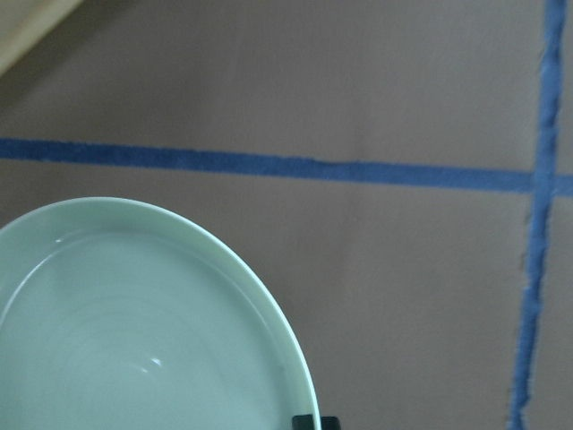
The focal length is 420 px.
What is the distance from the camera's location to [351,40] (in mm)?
217

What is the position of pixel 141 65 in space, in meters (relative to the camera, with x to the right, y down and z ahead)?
(-0.078, -0.081, 0.224)

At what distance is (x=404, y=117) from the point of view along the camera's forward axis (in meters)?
0.216

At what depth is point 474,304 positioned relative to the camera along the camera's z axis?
21.6cm

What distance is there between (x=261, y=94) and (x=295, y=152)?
0.036m

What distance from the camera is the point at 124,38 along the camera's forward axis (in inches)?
8.82

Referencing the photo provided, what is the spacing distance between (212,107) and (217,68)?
0.021 metres

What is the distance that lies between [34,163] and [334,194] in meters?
0.162

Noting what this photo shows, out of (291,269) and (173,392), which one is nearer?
(173,392)

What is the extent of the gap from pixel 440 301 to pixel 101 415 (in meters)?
0.173

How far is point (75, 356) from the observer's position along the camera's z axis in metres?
0.194

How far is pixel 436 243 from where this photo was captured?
216mm

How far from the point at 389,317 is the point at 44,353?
0.555ft

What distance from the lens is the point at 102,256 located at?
19.5cm

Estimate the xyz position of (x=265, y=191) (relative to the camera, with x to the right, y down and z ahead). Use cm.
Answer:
(-1.1, -1.4, 21.9)

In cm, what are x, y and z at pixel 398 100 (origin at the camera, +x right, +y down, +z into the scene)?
(5.8, -6.1, 21.6)

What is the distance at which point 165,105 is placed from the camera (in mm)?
223

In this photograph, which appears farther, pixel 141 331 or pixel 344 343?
pixel 344 343

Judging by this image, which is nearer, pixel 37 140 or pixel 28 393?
pixel 28 393

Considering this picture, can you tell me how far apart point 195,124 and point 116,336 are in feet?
0.371

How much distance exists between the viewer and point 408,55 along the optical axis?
217mm
